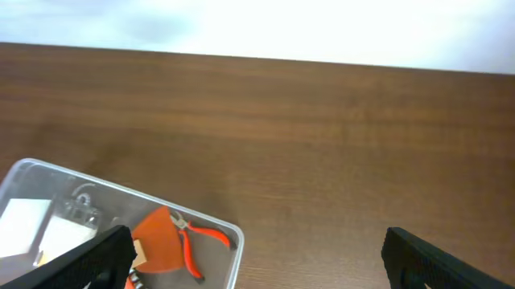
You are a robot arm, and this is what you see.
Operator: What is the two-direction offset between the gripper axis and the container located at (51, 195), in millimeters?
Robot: The sideways and vertical offset from the gripper's axis to the container located at (51, 195) is 312 millimeters left and 164 millimeters down.
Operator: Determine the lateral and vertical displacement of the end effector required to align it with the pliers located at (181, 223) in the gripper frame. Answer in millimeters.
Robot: In the gripper's own frame, pointing the fingers straight at the pliers located at (181, 223) calls for a shift of 118 millimeters left and 214 millimeters down.
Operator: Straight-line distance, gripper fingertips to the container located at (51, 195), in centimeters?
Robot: The gap between the jaw tips and the container located at (51, 195) is about 43.2 centimeters.
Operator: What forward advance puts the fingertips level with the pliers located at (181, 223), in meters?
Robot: The gripper's remaining advance to be level with the pliers located at (181, 223) is 0.248 meters.
